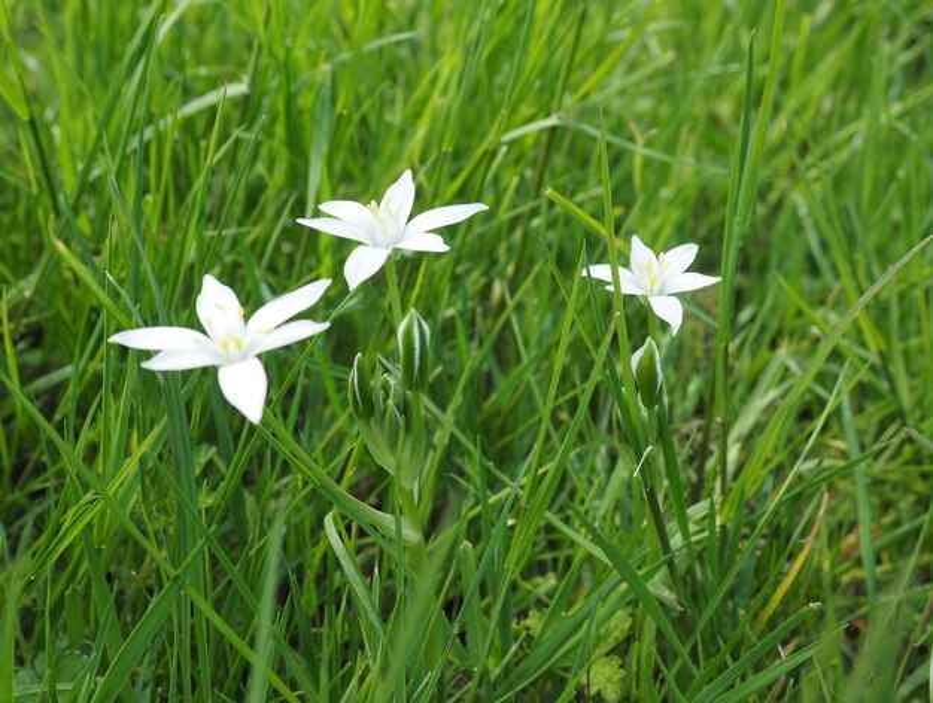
The white petal seen at 160,338 is at a depth of 29cm.
The distance between the lens and the flower bud seen at 415,350 is 30cm.
The maximum extent of the star of bethlehem flower seen at 230,340 is roughly 4cm.
In the real world, the longest dimension of the cluster of buds seen at 395,404 is about 3cm.
